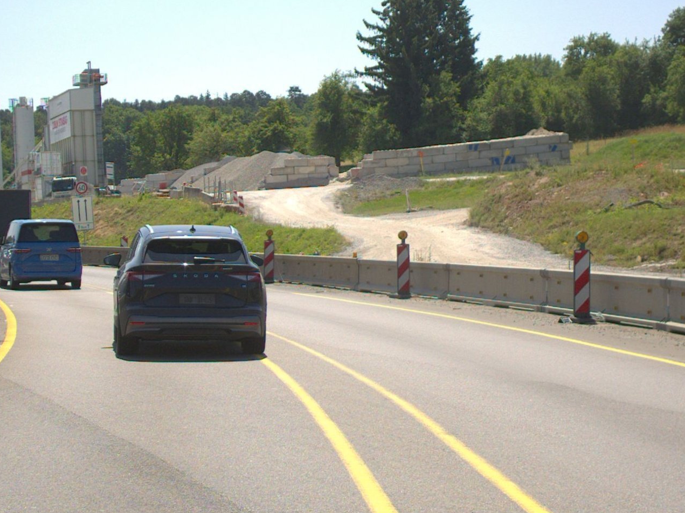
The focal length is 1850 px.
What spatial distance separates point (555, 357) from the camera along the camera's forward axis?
22.0 m

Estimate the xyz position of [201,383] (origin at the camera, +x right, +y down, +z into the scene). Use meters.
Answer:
(-1.40, 1.26, 18.39)

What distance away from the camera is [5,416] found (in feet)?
49.9

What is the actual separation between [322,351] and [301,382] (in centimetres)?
459

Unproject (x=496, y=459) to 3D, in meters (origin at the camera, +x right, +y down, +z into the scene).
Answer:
(1.04, 1.36, 12.50)

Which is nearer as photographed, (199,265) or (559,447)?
(559,447)

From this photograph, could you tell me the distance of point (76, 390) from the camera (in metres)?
17.5

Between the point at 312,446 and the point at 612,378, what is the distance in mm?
6823

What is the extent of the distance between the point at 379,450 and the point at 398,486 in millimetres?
1918

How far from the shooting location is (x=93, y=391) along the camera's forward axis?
57.8 ft

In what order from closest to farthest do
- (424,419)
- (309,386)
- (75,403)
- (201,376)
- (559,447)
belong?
(559,447) < (424,419) < (75,403) < (309,386) < (201,376)

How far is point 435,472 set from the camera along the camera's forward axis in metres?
11.8

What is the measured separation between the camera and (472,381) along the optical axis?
18626mm

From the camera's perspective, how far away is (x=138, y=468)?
464 inches

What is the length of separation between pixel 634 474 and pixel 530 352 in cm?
1144

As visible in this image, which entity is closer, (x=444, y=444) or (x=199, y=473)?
(x=199, y=473)

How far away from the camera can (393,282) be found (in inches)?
1717

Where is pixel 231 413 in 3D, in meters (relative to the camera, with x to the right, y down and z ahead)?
(-0.92, 1.30, 15.29)

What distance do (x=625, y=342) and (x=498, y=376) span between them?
20.7ft

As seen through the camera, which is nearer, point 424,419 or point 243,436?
point 243,436

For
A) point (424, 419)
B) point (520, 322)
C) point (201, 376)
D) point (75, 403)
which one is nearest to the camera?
point (424, 419)

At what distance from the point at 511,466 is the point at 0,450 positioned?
3.60 meters

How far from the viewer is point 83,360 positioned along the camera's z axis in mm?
21580
